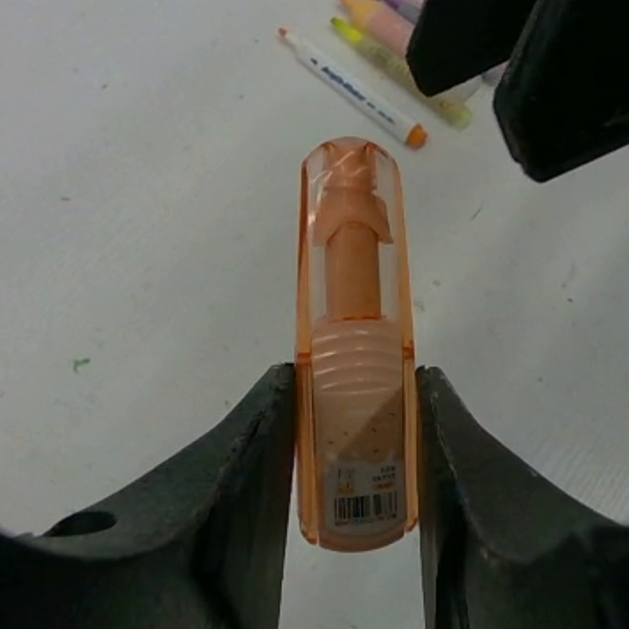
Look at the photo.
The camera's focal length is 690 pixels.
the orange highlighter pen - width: 2.3 cm
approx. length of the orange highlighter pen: 8.4 cm
